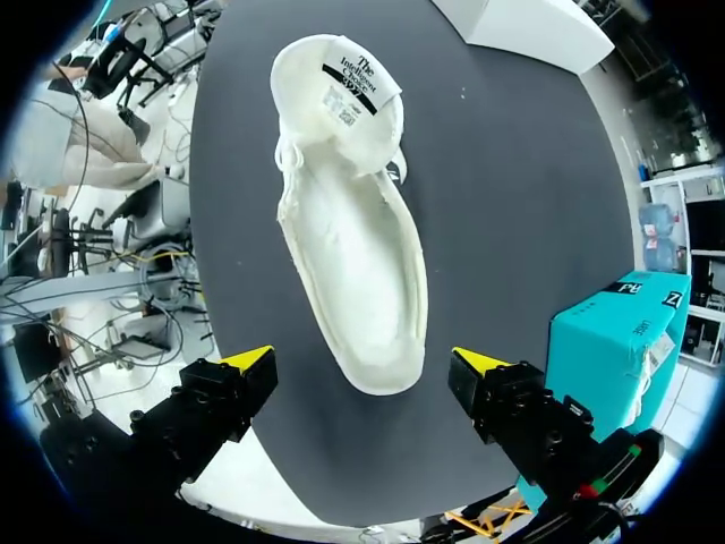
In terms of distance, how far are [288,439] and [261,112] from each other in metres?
0.408

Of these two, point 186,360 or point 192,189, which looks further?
point 186,360

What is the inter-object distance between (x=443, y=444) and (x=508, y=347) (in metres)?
0.157

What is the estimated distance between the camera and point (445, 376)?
9.31 inches

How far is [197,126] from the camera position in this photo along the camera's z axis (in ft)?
0.727

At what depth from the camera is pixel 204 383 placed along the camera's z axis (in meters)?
0.061

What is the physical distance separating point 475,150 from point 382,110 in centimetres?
18.8

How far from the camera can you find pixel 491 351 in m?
0.236

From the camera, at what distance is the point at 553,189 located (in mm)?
225

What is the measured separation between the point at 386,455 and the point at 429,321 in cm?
19.6

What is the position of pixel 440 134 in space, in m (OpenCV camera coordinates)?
(0.082, -0.144, 0.222)

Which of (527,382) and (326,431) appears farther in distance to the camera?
(326,431)

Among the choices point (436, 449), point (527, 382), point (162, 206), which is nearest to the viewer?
point (527, 382)

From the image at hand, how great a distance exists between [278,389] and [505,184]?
0.349 metres

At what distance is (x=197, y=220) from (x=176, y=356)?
2.539ft

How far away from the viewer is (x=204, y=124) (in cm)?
22.1

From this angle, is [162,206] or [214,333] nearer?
[214,333]

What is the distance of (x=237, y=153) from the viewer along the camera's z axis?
224mm

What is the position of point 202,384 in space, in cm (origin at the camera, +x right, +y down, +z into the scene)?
(-5.5, 4.0, 6.1)

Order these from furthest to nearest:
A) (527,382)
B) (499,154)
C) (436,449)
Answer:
(436,449) → (499,154) → (527,382)

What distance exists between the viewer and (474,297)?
0.232m

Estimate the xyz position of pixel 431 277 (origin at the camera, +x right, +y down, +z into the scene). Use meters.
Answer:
(0.066, 0.009, 0.231)

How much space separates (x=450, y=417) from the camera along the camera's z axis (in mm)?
241
